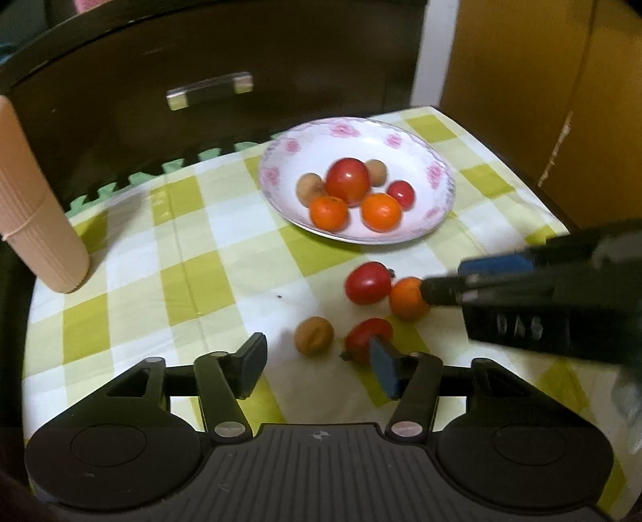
Estimate the distance that separates the point at [227, 345] and the point at [136, 356]. I need it in centimetres.
Answer:
7.5
depth of the point at [555, 219]
I need it in centimetres.
Answer:
28.4
what is distance of the point at [257, 83] to the camera
I need it in centimetres.
Answer:
28.8
distance from the point at [257, 83] to the point at [228, 235] (centimetres)?
Answer:
18.3
distance from camera to the point at [227, 345] (centimetres)?
Answer:
20.2
Of the two, the point at [136, 356] and the point at [467, 486], which one is farther back?
Answer:
point at [136, 356]
